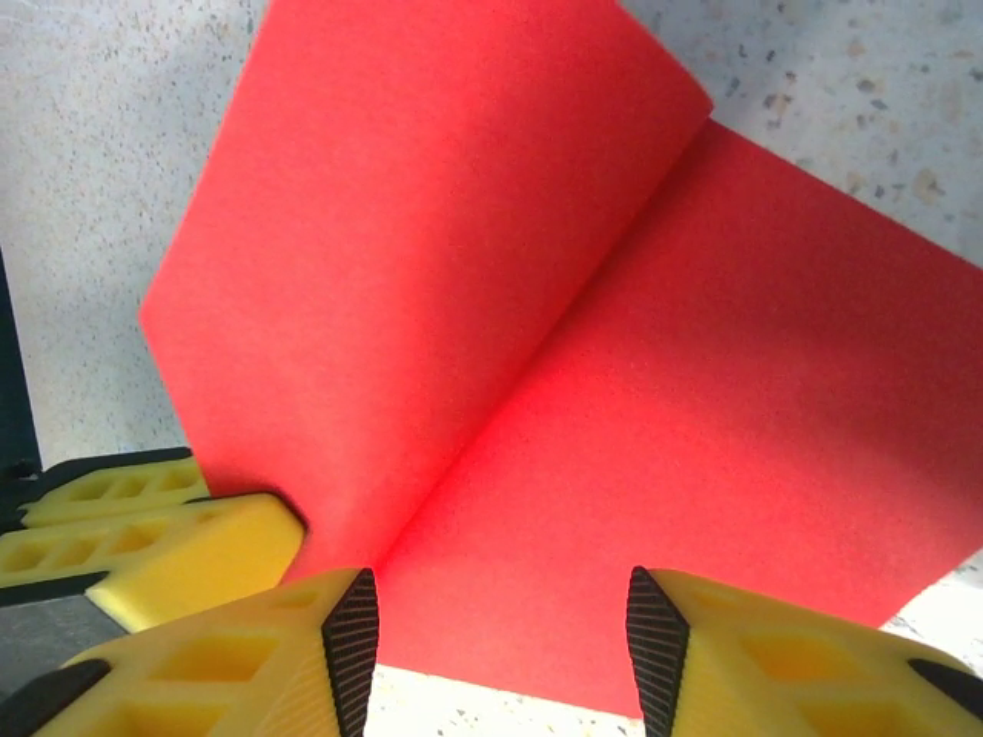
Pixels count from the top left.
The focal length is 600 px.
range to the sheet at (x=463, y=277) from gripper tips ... 2 inches
